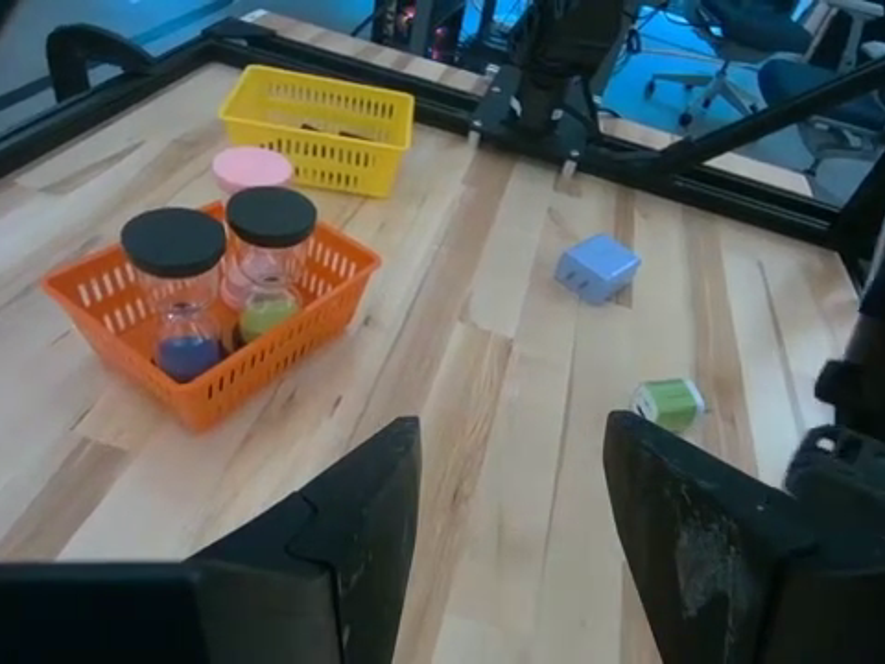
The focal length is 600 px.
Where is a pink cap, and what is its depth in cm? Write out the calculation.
Pixel: (249, 166)
Edges: (213, 174), (288, 161)
Size in the image = √((288 - 213)² + (174 - 161)²) = 76 px
Physical size ≈ 4.3 cm
Depth = focal length × physical size / size in the image = 600 × 4.3 / 76 = 33.9 cm
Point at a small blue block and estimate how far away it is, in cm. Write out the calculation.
Pixel: (598, 264)
Edges: (570, 248), (622, 286)
Size in the image = √((622 - 570)² + (286 - 248)²) = 64 px
Physical size ≈ 5.2 cm
Depth = focal length × physical size / size in the image = 600 × 5.2 / 64 = 48.8 cm
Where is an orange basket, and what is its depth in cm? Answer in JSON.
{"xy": [94, 288], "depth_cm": 33.0}
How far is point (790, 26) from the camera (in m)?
2.804
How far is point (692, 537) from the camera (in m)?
0.075
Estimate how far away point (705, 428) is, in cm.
40.8
